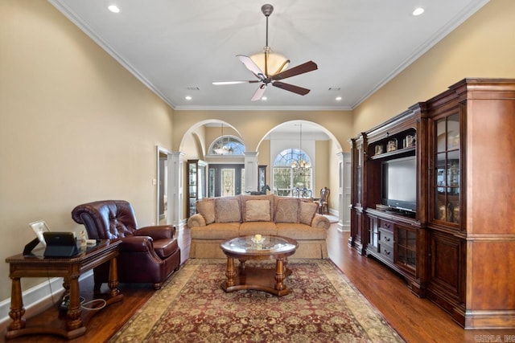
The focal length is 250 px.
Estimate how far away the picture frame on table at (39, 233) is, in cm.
227.1
